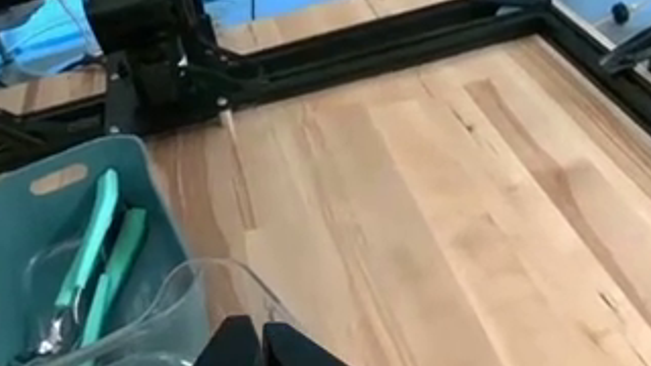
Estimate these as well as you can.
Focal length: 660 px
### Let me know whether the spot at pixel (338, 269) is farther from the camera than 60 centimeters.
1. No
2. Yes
1. No

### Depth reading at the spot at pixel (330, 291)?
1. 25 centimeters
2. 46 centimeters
2. 46 centimeters

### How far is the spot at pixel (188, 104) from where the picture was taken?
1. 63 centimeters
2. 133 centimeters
1. 63 centimeters

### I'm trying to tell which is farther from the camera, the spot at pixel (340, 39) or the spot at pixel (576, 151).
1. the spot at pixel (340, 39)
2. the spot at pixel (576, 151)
1. the spot at pixel (340, 39)

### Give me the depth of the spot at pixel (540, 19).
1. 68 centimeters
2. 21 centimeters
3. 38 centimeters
1. 68 centimeters

